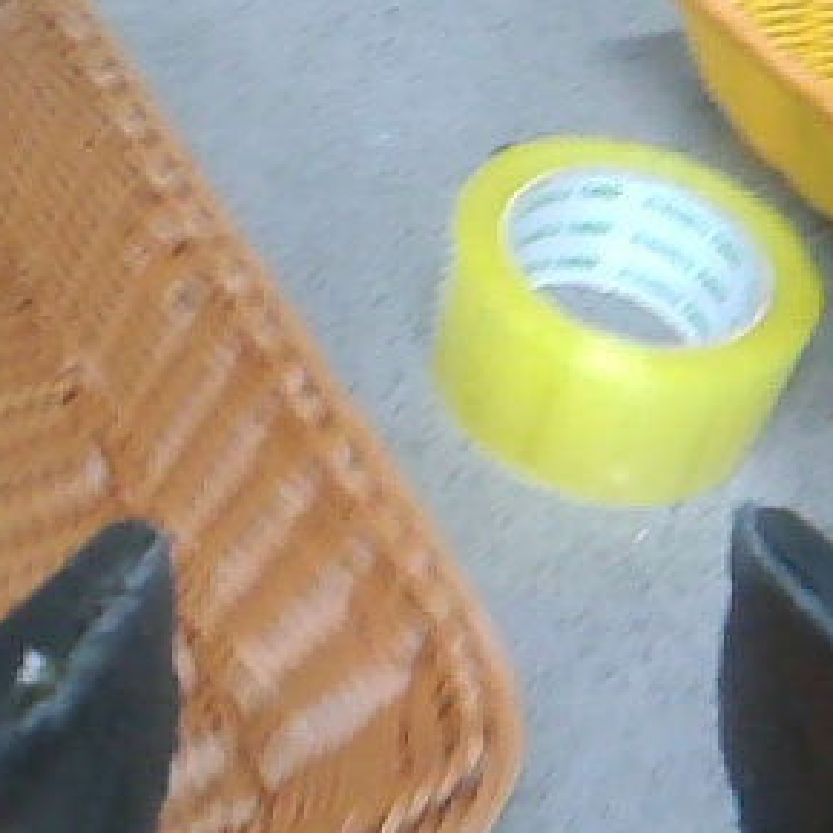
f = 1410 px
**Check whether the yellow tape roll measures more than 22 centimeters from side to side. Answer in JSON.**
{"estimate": false}

